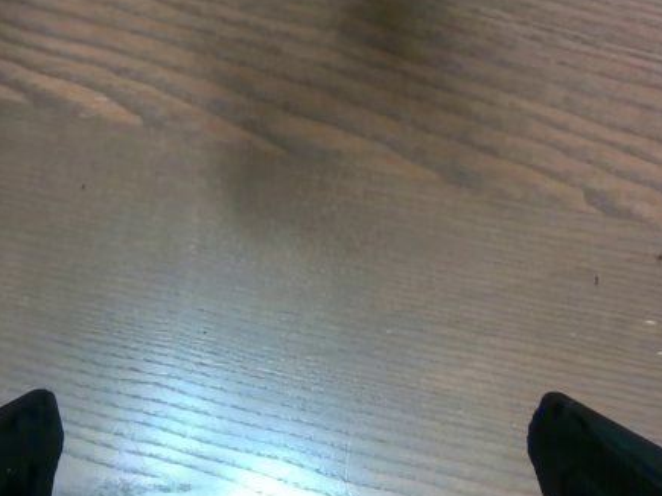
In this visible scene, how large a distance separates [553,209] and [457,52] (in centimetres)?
10.0

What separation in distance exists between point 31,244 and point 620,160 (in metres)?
0.321

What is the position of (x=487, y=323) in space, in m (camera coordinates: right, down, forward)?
(0.084, 0.041, 0.275)

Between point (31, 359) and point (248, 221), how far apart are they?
13.5cm

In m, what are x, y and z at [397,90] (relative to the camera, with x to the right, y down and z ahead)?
(0.035, -0.085, 0.269)

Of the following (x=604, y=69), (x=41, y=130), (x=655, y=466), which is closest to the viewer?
(x=655, y=466)

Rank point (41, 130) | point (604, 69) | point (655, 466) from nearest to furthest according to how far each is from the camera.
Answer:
point (655, 466), point (41, 130), point (604, 69)

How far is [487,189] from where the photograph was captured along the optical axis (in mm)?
275

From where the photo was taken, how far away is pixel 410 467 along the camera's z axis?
0.270 meters

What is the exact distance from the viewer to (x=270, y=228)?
0.855ft

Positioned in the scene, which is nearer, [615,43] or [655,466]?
[655,466]

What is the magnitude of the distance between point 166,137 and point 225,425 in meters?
0.155

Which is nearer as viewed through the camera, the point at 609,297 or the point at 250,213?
the point at 250,213

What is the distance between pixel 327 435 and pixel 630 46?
27.1 centimetres

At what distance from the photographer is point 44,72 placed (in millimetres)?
246

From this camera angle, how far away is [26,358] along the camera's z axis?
0.805ft

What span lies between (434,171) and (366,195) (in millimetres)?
40

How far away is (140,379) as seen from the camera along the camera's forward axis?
0.829 feet

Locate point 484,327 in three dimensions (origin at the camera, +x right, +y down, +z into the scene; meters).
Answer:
(0.082, 0.043, 0.274)

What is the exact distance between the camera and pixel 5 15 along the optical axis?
0.243 meters

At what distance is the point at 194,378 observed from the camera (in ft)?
0.839

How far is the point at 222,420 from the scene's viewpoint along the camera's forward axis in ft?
0.845

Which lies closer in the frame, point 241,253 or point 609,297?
point 241,253
